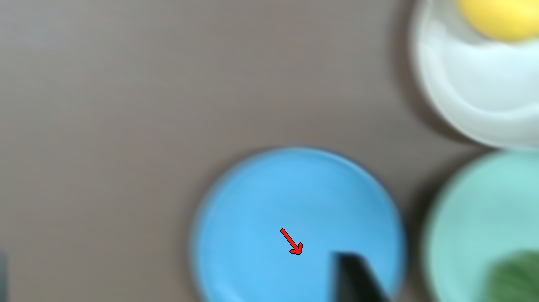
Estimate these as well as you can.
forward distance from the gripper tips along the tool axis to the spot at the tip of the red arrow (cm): 37
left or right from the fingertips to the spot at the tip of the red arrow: right
